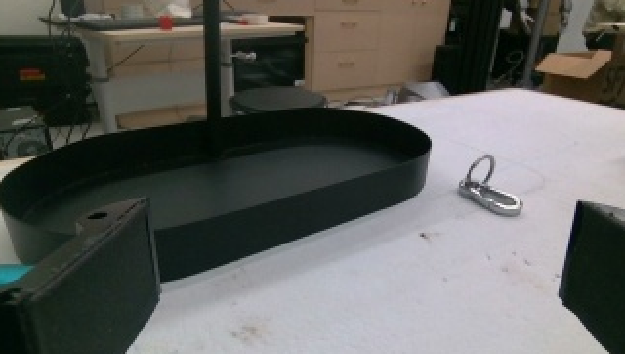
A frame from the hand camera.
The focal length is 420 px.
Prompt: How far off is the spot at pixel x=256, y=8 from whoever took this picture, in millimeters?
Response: Maybe 2591 mm.

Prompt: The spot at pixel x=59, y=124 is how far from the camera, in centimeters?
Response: About 240.9 cm.

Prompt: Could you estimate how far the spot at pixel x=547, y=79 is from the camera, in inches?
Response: 86.4 in.

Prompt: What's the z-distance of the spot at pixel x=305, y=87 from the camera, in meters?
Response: It's about 3.003 m away.

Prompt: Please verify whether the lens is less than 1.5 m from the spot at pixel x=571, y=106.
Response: yes

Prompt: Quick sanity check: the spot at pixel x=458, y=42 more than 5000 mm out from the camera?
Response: no

